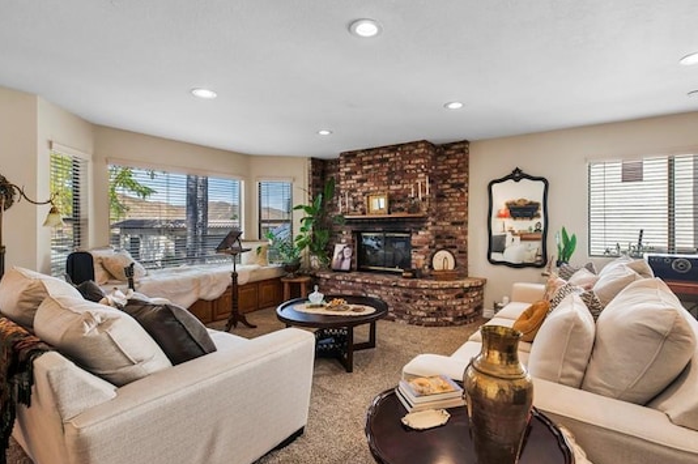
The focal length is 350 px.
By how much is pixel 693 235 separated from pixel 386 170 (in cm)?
354

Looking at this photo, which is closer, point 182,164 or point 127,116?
point 127,116

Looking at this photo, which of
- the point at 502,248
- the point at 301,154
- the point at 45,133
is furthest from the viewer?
the point at 301,154

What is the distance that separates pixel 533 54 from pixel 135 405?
281 centimetres

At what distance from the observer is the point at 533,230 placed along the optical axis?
165 inches

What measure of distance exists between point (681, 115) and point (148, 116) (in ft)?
18.0

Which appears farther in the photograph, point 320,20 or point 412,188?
point 412,188

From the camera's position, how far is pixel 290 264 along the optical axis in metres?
5.36

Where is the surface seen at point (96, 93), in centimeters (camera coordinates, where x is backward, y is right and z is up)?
(-312, -213, 118)

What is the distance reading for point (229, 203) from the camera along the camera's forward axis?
5.61 meters

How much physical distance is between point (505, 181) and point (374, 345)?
8.69 feet

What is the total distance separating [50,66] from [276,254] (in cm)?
359

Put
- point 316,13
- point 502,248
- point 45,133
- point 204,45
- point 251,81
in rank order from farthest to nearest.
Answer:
point 502,248, point 45,133, point 251,81, point 204,45, point 316,13

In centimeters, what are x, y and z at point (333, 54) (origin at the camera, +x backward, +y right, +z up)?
(-229, -9, 117)

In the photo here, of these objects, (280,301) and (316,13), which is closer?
(316,13)

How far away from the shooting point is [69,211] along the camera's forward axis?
391 centimetres

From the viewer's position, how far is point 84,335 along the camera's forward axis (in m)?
1.44

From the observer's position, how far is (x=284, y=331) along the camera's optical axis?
2051mm

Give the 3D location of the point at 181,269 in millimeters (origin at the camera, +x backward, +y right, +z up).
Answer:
(-4846, -2194, -491)

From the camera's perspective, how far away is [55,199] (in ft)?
11.8

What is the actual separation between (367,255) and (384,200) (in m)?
0.97

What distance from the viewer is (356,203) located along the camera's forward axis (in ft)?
17.7

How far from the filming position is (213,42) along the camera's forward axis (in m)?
2.20
